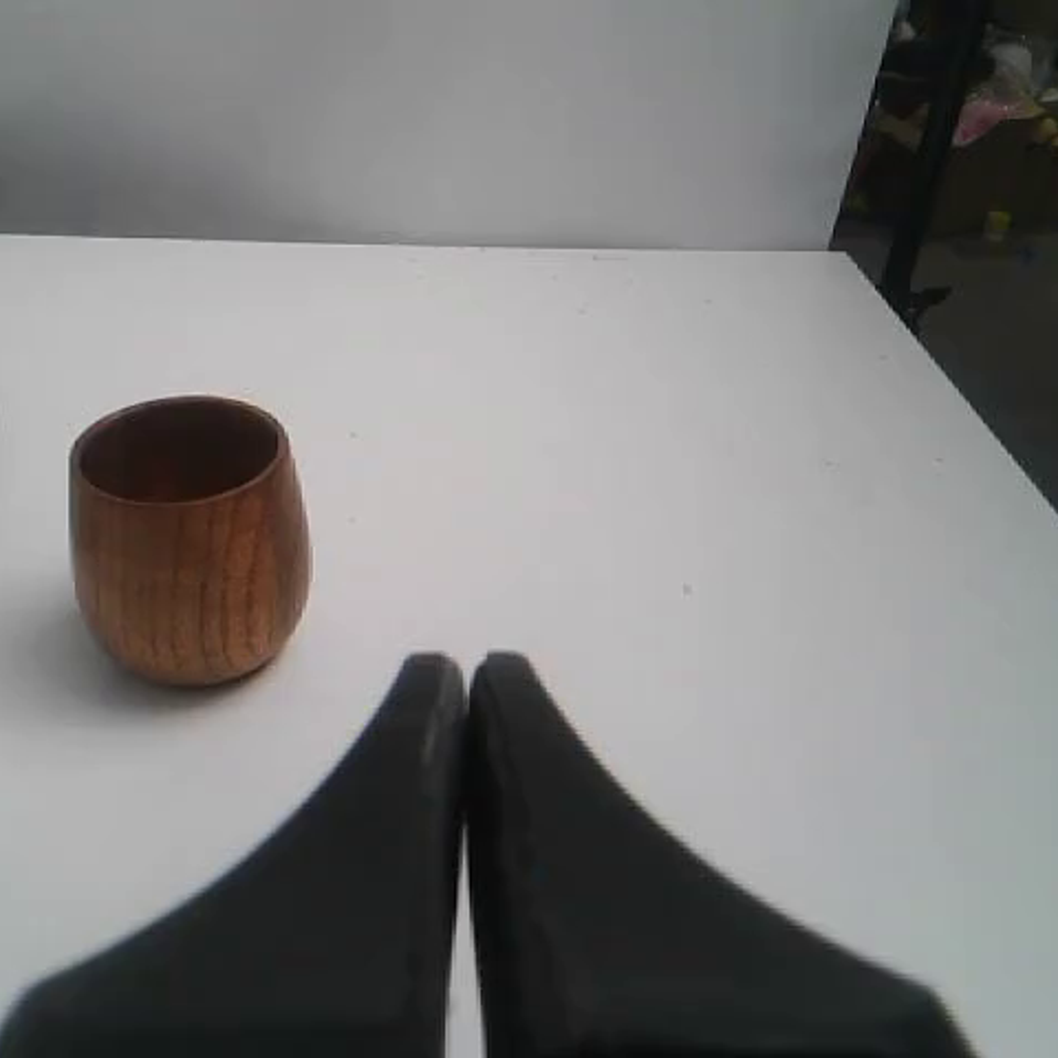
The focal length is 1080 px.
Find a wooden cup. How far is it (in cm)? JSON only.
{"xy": [188, 541], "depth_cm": 31.6}
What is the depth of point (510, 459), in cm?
48.7
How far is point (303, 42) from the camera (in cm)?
64.8
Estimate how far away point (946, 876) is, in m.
0.313
